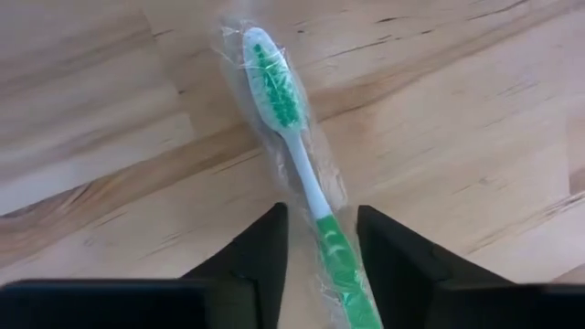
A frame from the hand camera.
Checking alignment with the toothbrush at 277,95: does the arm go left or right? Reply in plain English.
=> To reach the toothbrush at 277,95, the hand has to go left.
